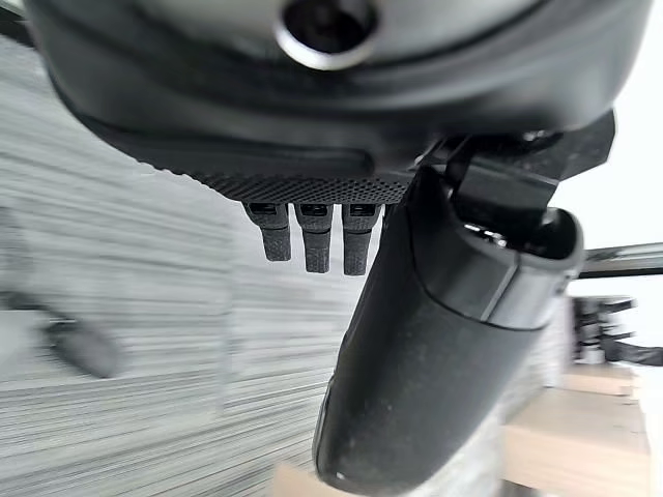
Compute the norm of the vector from the point at 406,155 to the point at 436,391. Measure in centimetres. -> 4.9 centimeters
Which is farther from the spot the photo was taken from, the point at 64,47 or the point at 15,97? -> The point at 15,97
Roughly how far is the point at 64,47 from the point at 59,311 in the actual scene (centimetres)? -> 15.8 centimeters
which one is more distant the point at 31,290 or the point at 412,383 -> The point at 31,290
What is the distance between the point at 15,97 and the point at 412,383, measured point to point (centimetres)? -> 20.8 centimeters
Tell me the distance from the camera to the point at 59,311. Measure in centimetres. -> 15.3 centimeters
please estimate depth for the point at 406,155
Measure in centimetres. -> 5.7 centimeters
I'd like the distance from the camera to the point at 436,391. Measure in centimetres. -> 6.6 centimeters
